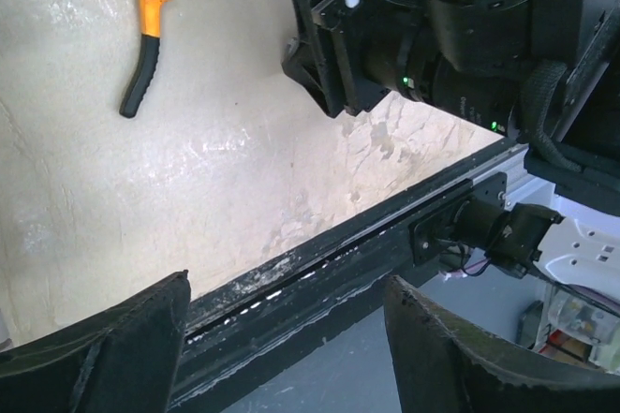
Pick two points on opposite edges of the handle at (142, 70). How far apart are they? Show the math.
True span ≈ 5.8 cm
Edges: (129, 117), (153, 36)
Span in the image = √((153 − 129)² + (117 − 36)²) = 84 px
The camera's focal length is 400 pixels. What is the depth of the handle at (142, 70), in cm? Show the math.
Distance = focal length × true span ÷ span in the image = 400 × 5.8 ÷ 84 = 27.6 cm
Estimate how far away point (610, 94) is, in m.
0.179
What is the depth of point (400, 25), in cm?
23.1
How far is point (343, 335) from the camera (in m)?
0.524
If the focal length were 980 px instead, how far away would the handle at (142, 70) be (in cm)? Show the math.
Distance = focal length × true span ÷ span in the image = 980 × 5.8 ÷ 84 = 67.7 cm
